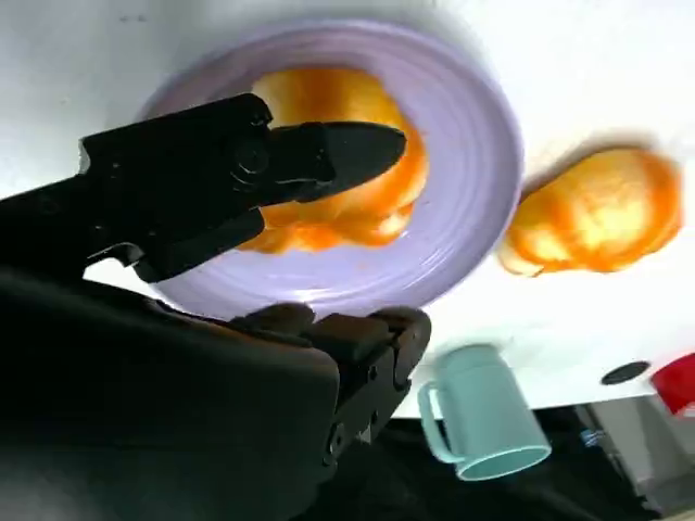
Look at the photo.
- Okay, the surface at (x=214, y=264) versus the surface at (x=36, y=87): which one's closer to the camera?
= surface at (x=36, y=87)
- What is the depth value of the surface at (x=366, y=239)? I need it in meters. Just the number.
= 0.208
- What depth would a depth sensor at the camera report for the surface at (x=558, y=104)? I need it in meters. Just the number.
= 0.208
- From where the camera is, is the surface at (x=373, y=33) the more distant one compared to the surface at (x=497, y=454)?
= no
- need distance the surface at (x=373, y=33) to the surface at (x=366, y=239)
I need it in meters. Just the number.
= 0.091
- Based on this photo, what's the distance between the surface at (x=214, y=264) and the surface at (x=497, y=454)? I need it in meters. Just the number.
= 0.252
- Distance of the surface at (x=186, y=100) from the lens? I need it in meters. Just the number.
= 0.163
